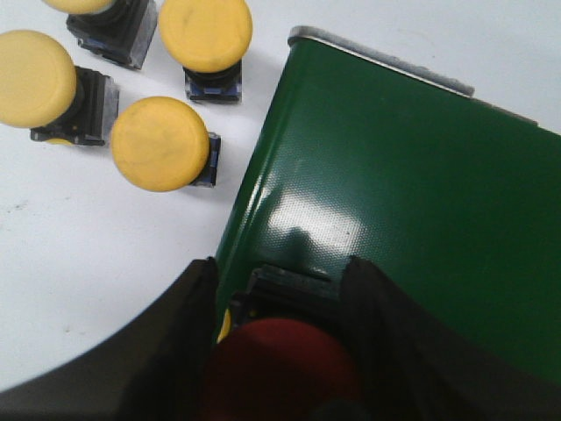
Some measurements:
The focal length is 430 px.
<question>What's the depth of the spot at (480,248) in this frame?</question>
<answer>~7.2 inches</answer>
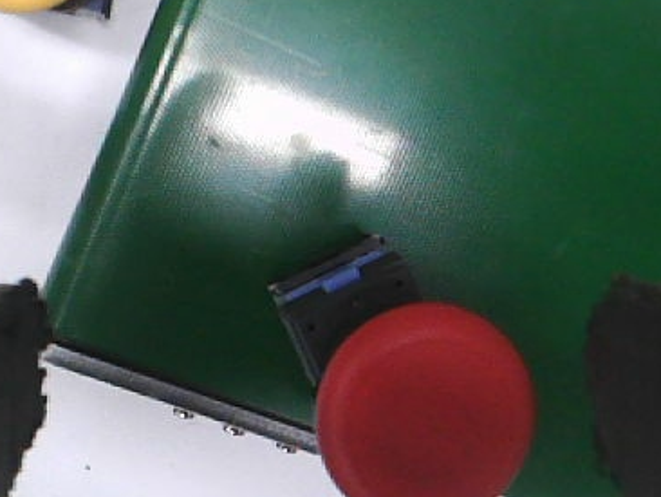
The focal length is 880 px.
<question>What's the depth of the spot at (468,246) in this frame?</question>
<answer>~9.0 inches</answer>
